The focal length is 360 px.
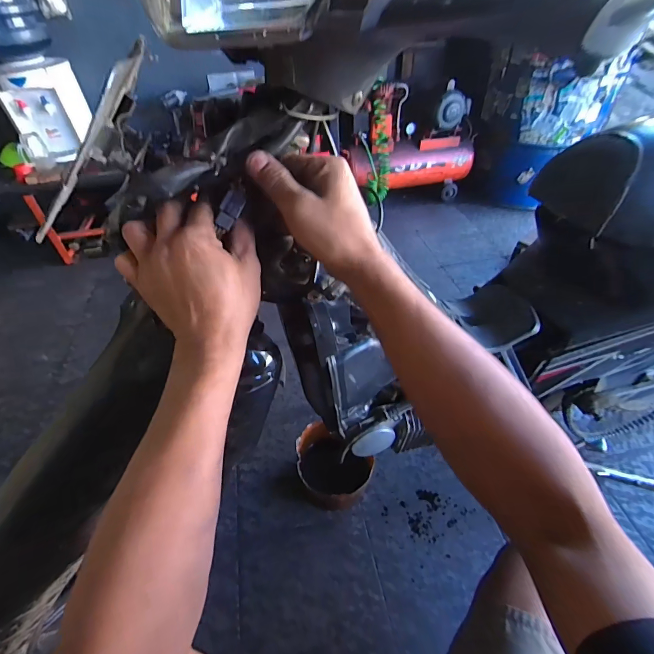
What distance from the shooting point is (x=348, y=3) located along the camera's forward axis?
17.3cm

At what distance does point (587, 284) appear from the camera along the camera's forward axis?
1.715ft

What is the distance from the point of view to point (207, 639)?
69.6cm

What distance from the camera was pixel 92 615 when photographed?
9.04 inches

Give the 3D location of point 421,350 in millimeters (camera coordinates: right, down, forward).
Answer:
(76, 19, 291)

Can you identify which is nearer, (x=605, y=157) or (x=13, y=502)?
(x=13, y=502)

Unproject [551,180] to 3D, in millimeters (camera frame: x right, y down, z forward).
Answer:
(289, -188, 465)

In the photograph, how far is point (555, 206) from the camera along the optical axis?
0.464 metres

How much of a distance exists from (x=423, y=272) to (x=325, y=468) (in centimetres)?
94.2

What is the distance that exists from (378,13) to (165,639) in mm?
390

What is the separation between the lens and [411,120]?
1.750 m

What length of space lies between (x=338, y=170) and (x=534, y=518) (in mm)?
290

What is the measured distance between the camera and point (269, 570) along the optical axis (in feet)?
2.559

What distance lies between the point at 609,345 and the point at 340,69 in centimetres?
51.8

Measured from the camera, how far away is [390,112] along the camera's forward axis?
1.684 meters

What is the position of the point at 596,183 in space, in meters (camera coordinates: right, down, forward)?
(0.321, -0.170, 0.431)

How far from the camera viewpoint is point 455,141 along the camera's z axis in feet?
5.834

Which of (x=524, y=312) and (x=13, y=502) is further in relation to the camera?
(x=524, y=312)

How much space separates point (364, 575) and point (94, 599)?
2.210ft

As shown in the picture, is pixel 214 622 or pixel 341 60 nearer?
pixel 341 60

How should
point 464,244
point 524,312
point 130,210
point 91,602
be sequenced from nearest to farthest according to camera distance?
point 91,602 < point 130,210 < point 524,312 < point 464,244

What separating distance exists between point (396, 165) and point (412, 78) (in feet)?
1.584

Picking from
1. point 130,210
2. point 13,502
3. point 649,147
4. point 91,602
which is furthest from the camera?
point 649,147
